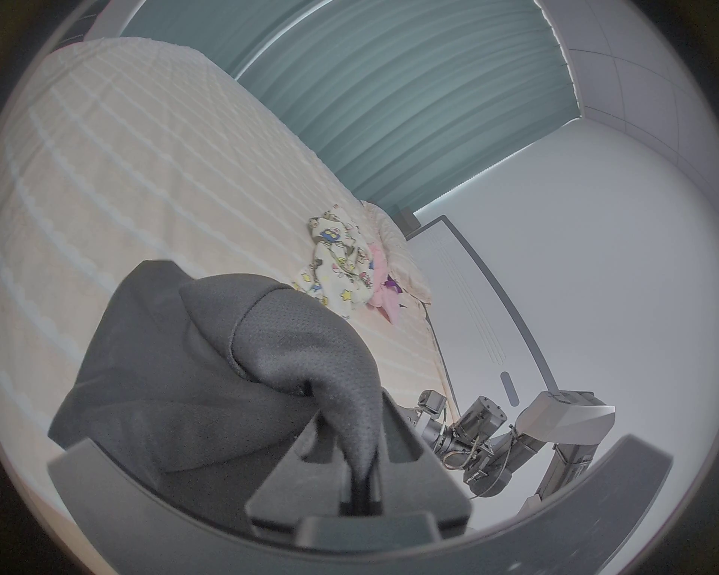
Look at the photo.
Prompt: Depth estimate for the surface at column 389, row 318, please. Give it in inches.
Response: about 24.8 in

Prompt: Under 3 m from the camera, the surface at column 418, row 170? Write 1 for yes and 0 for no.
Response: 1

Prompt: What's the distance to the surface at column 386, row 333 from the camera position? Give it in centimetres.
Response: about 58.0 cm

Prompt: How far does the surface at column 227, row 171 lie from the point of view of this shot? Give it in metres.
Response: about 0.327 m

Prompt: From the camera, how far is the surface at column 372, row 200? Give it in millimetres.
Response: about 1624 mm

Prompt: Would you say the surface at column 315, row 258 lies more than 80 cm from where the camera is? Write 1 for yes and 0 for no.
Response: 0

